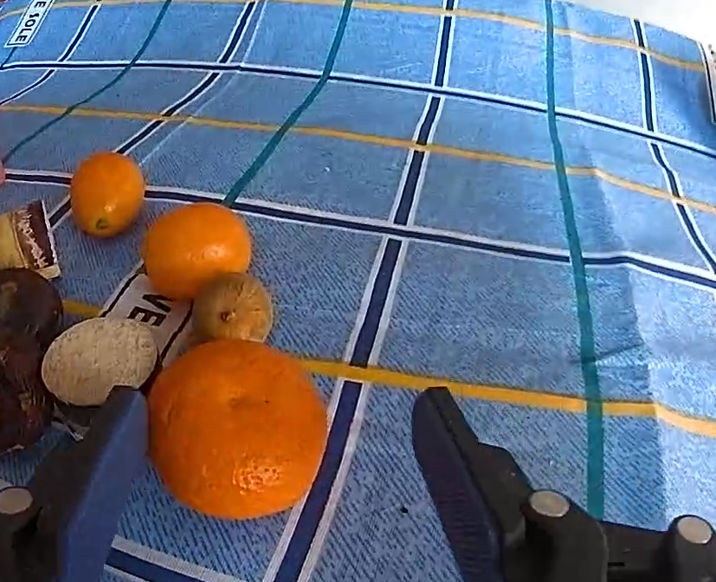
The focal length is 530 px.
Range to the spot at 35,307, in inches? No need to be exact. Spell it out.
six inches
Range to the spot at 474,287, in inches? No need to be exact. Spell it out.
eight inches
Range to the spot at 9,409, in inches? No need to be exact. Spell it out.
five inches
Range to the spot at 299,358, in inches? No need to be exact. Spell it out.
seven inches
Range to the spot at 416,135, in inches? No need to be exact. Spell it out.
eleven inches
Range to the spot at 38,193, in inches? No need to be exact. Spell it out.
nine inches
